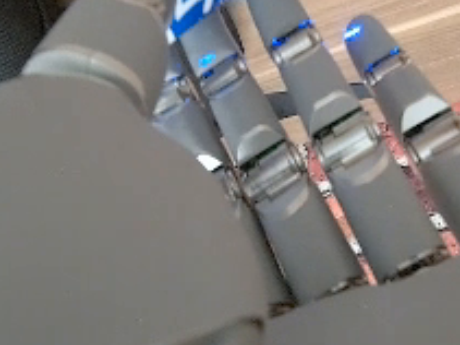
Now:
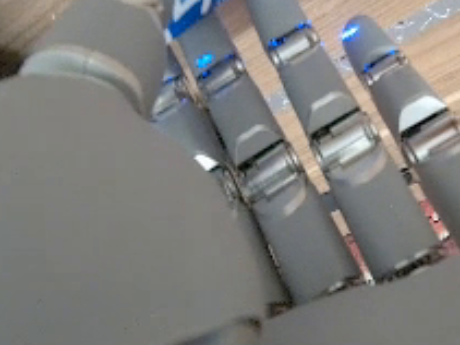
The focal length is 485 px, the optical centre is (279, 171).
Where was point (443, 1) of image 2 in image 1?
out of view
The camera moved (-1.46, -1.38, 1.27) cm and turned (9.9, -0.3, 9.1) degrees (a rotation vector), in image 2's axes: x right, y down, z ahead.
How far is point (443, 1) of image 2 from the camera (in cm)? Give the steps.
Match in image 1: out of view, so can't triangulate
Depth ~ 26.3 cm
